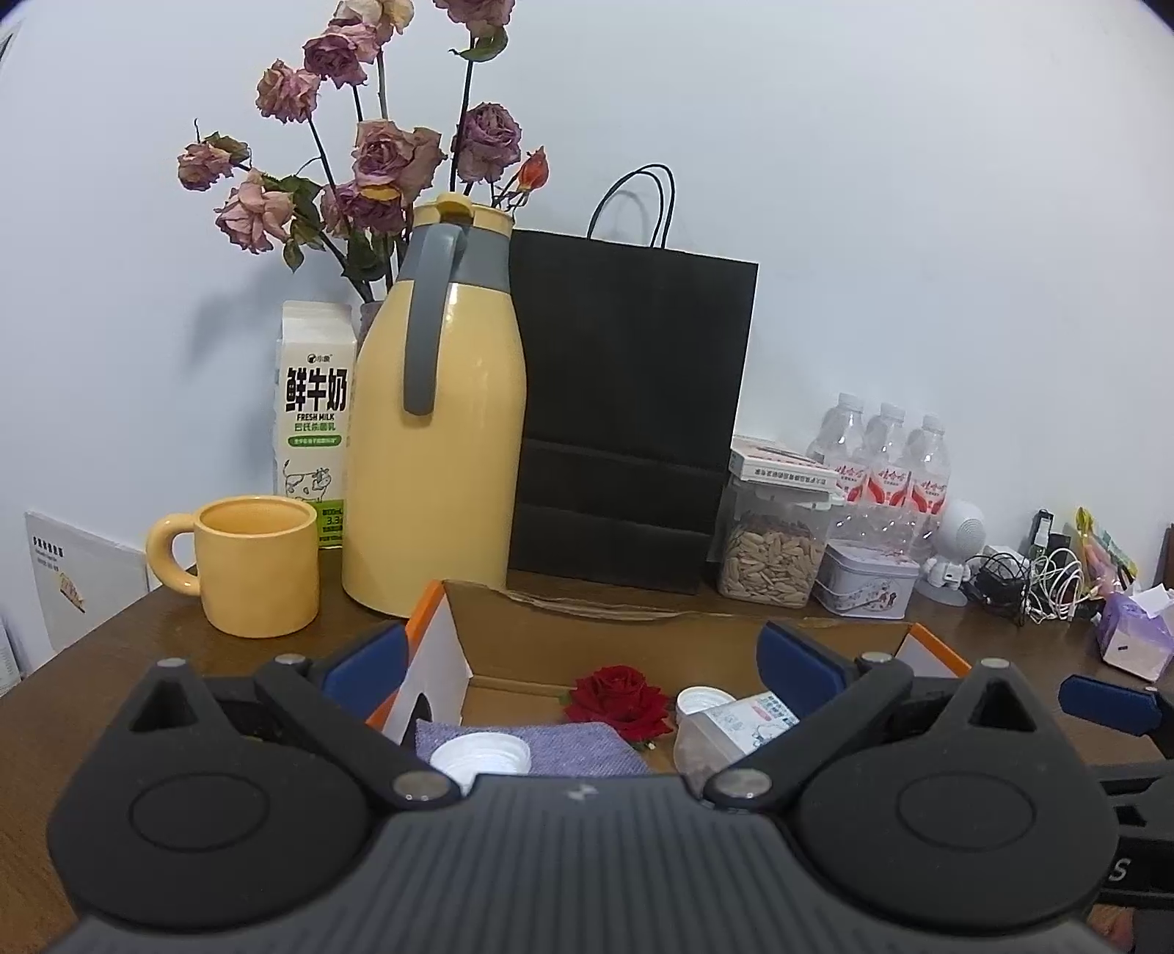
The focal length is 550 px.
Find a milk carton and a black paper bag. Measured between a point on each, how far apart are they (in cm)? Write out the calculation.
Milk carton: at (316, 419), depth: about 45.3 cm
Black paper bag: at (632, 419), depth: about 50.7 cm
Difference across the image: about 28.7 cm
Depth difference = 50.7 - 45.3 = 5.4 cm
Straight-line distance = sqrt(difference across the image^2 + depth difference^2) = sqrt(28.7^2 + 5.4^2) = 29.2 cm
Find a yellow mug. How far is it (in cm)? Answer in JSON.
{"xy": [254, 566], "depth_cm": 31.0}
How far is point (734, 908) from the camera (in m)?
0.039
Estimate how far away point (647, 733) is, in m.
0.271
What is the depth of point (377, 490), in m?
0.373
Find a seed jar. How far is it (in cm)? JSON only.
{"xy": [771, 544], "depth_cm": 50.9}
